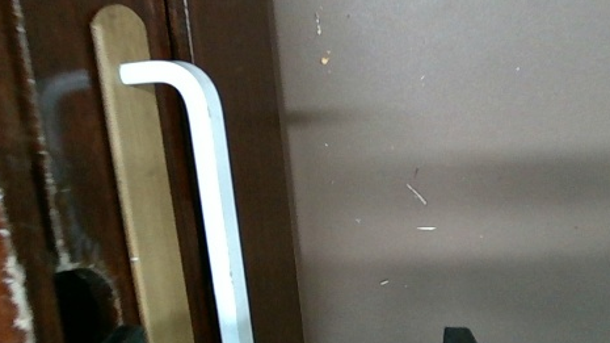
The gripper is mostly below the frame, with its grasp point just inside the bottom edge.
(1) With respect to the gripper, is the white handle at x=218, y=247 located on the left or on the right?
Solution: Left, that's it.
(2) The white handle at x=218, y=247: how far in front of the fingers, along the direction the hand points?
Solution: Roughly 2.1 cm ahead of the tips.
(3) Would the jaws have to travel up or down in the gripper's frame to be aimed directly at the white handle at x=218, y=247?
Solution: It's up.
